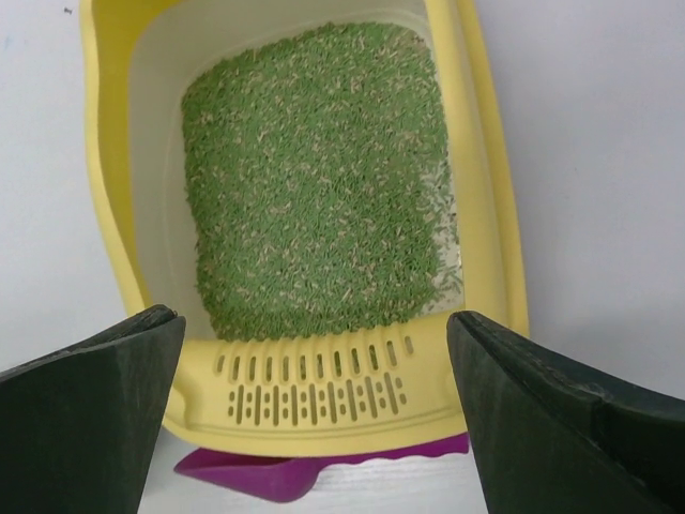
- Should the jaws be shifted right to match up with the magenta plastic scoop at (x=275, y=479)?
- no
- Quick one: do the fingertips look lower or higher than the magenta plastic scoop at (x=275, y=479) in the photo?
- higher
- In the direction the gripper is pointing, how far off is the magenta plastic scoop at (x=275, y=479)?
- 0.008 m
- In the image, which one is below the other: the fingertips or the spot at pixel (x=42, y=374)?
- the spot at pixel (x=42, y=374)
